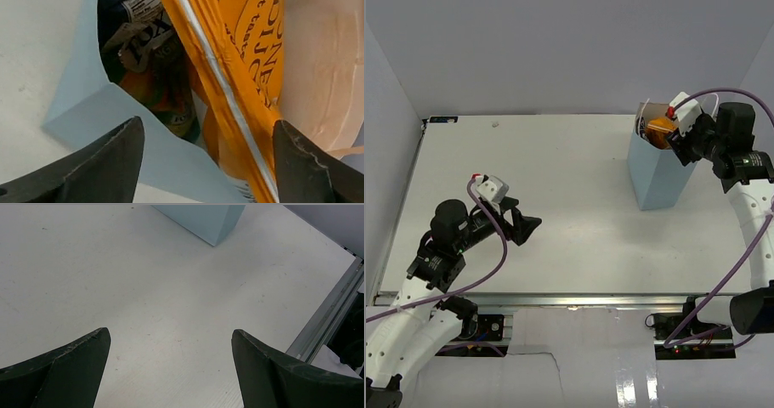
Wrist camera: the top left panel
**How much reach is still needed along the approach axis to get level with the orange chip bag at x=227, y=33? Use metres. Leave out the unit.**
0.020

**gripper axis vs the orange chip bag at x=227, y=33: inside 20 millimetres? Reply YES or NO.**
NO

